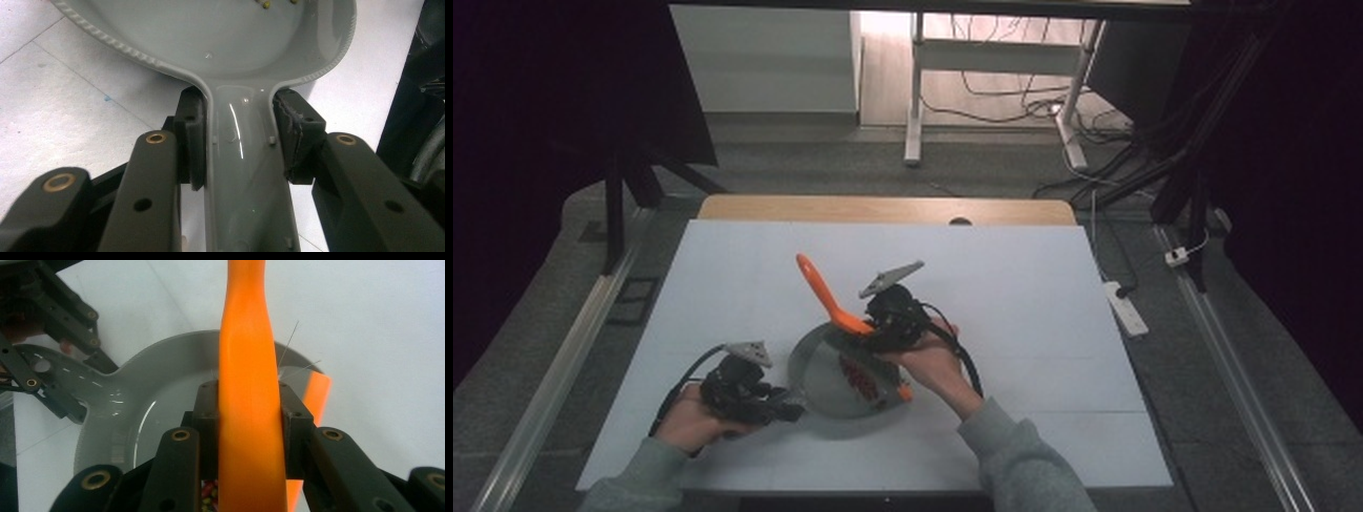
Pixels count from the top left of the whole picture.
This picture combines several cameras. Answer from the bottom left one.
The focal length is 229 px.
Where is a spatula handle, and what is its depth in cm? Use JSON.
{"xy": [248, 390], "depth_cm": 8.6}
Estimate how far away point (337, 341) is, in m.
0.196
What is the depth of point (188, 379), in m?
0.201
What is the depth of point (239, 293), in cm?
10.2
